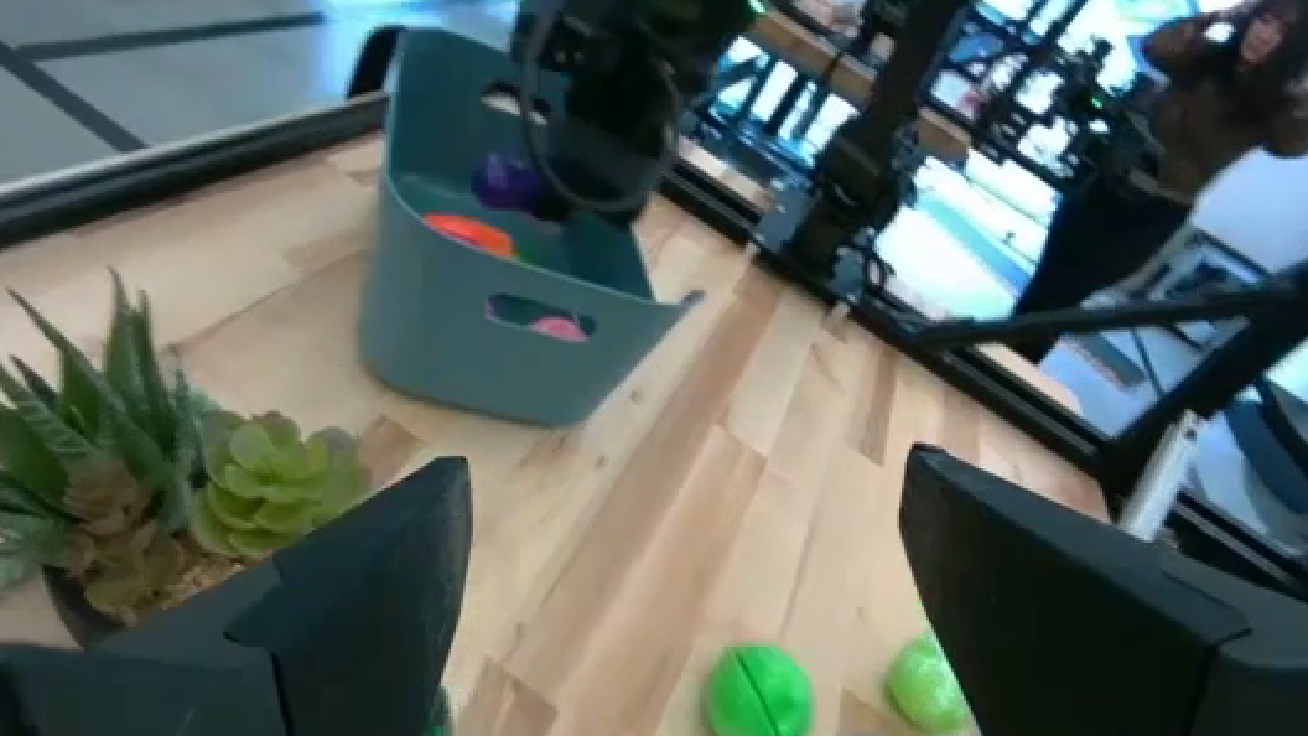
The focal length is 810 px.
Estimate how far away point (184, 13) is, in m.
2.476
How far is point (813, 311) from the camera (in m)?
0.790
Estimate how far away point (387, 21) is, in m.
3.162
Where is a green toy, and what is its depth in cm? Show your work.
Pixel: (761, 690)
Endpoints: (707, 703), (813, 703)
Size in the image = 813 - 707 = 106 px
Physical size ≈ 4.9 cm
Distance from the camera = focal length · physical size / size in the image = 810 · 4.9 / 106 = 37.4 cm
